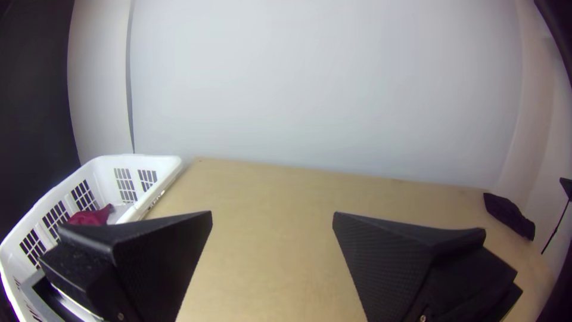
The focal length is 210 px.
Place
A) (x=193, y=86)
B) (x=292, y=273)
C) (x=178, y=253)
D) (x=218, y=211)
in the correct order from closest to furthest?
(x=178, y=253) → (x=292, y=273) → (x=218, y=211) → (x=193, y=86)

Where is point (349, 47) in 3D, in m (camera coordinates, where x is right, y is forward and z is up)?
(0.232, 0.509, 0.350)

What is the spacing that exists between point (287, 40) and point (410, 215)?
57.8cm

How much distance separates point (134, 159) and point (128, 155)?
3.4 centimetres

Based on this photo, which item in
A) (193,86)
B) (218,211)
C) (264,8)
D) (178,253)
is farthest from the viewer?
(193,86)

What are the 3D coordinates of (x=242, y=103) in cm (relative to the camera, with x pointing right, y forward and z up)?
(-9.0, 62.0, 19.2)

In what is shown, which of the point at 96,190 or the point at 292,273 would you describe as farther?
the point at 96,190

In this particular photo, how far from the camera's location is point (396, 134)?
0.595 metres

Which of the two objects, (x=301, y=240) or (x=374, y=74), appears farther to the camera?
(x=374, y=74)

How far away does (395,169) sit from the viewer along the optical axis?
647 millimetres

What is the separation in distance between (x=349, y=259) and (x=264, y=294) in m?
0.197

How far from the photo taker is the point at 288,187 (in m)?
0.475

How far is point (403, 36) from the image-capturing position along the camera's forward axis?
458 millimetres

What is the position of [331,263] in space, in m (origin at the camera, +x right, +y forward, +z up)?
(0.094, 0.285, -0.154)

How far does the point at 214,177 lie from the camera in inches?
19.15

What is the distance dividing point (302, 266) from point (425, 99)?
0.654 m

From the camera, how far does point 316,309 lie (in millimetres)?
213

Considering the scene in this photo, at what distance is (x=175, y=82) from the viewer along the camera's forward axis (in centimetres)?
61.4

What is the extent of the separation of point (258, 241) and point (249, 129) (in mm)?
412

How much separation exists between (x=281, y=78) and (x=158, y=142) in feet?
1.719

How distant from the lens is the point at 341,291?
0.779ft

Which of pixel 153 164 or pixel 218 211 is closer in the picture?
pixel 218 211

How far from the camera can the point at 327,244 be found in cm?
32.2
